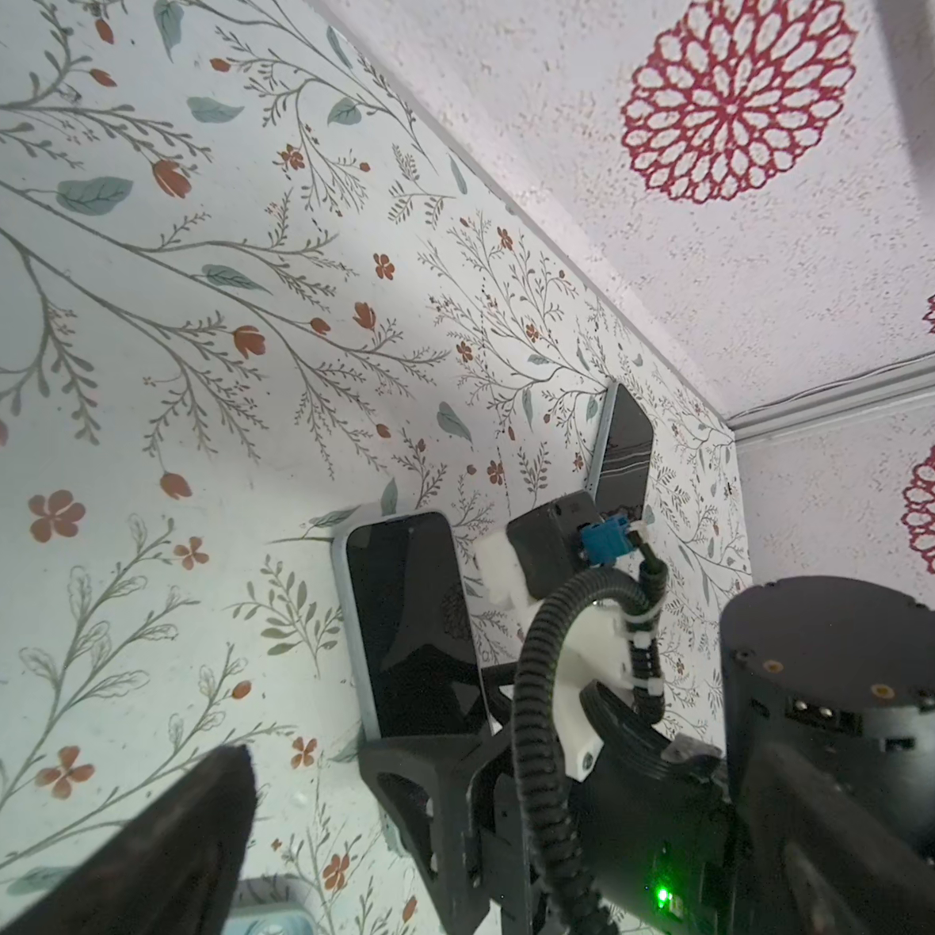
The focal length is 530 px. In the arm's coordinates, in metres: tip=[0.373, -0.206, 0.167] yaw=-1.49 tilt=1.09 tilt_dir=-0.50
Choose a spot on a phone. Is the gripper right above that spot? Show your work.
Phone: at (395, 556)
Going straight down, the gripper lands at: (171, 736)
Gap right in the picture ≈ 0.085 m
Gap up in the picture ≈ 0.075 m
Picture right, in the arm's axes = (cos(yaw), sin(yaw)) = (cos(-1.49), sin(-1.49)) = (0.081, -0.997)
Picture up, in the arm's axes = (-sin(yaw), cos(yaw)) = (0.997, 0.081)
Move = gap right × picture right + gap up × picture up = 0.085 × (0.081, -0.997) + 0.075 × (0.997, 0.081) = (0.082, -0.079) m
Target = tip + move = (0.373, -0.206) + (0.082, -0.079) = (0.455, -0.285) m
Length of the move = √(0.082² + (-0.079)²) = 0.114 m
Lined up (within 0.02 m)? 0.114 ≥ 0.02, so no
